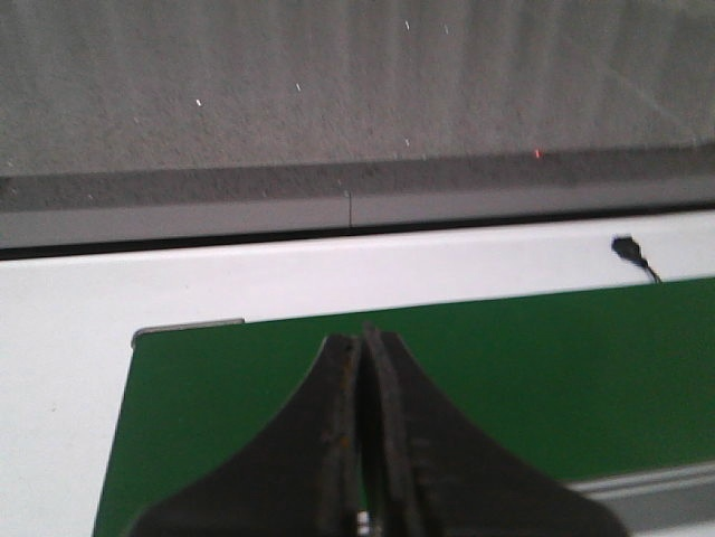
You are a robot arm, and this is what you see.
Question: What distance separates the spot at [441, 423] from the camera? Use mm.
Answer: 80mm

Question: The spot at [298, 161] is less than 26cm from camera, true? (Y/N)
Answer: N

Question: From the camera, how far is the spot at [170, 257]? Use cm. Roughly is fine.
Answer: 57cm

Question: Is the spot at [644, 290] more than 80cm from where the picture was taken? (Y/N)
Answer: N

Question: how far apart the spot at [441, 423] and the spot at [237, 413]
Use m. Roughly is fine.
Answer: 0.29m

